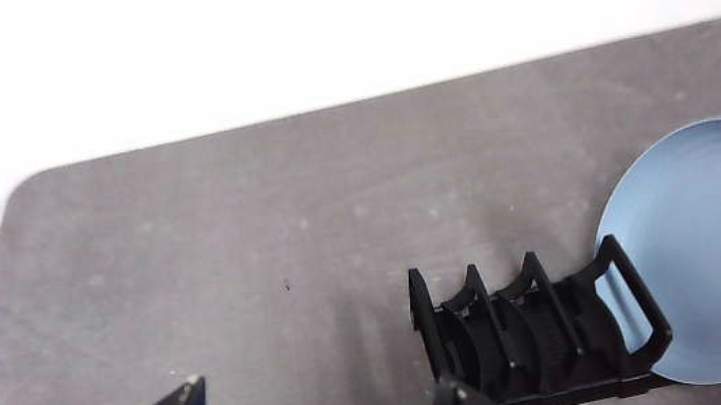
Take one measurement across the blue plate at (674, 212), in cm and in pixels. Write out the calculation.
Actual span ≈ 19.6 cm
Edges: (671, 133), (671, 378)
Span in the image = 378 − 133 = 245 px
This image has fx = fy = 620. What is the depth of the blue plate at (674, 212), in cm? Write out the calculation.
Distance = focal length × actual span / span in the image = 620 × 19.6 / 245 = 49.6 cm
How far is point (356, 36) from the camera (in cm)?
76.2
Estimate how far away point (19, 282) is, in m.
0.708
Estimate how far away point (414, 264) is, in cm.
63.7
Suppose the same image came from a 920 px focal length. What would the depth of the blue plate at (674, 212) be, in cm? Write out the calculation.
Distance = focal length × actual span / span in the image = 920 × 19.6 / 245 = 73.6 cm
